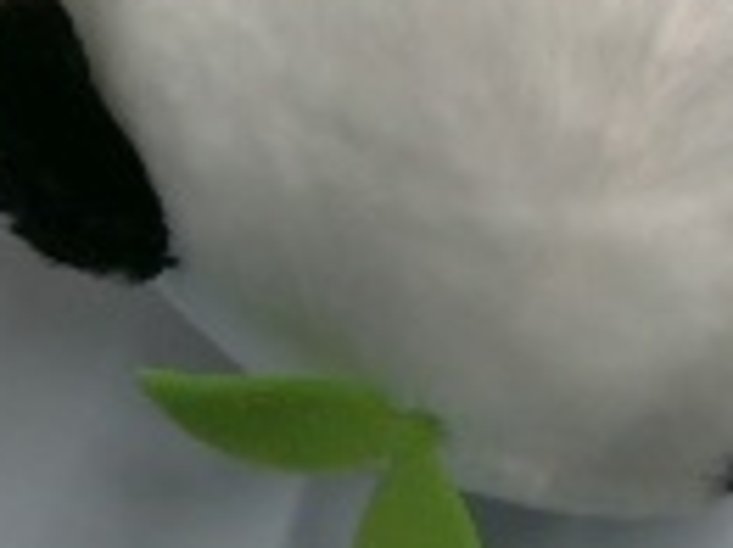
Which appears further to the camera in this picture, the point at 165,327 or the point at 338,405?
the point at 165,327

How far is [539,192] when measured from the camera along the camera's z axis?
121 mm

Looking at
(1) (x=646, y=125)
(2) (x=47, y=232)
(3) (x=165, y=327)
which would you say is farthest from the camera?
(3) (x=165, y=327)

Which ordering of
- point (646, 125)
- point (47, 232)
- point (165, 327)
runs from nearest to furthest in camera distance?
1. point (646, 125)
2. point (47, 232)
3. point (165, 327)

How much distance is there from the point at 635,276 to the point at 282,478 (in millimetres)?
87

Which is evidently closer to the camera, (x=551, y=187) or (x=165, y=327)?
(x=551, y=187)

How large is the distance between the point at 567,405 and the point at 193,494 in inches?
3.10

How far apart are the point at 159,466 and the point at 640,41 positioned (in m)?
0.111

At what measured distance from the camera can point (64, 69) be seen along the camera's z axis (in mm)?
142

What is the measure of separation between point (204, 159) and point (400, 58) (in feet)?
0.085

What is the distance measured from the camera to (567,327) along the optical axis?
12.7 centimetres

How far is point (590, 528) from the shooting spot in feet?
0.646

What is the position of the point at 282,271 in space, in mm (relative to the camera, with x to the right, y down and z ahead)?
(-9, 0, 135)

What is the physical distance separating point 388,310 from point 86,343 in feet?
0.281

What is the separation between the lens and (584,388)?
13.1 centimetres

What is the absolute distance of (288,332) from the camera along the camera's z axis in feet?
0.467

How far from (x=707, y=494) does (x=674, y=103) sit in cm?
5.3

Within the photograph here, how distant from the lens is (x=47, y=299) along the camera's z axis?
204 mm

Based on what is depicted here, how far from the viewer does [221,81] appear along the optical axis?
0.426 feet

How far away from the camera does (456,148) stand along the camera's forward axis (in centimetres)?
12.1

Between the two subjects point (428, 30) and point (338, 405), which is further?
point (338, 405)

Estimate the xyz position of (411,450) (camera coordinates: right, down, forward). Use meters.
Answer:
(0.005, 0.020, 0.143)

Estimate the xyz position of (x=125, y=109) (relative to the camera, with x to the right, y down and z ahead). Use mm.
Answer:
(-28, -19, 138)
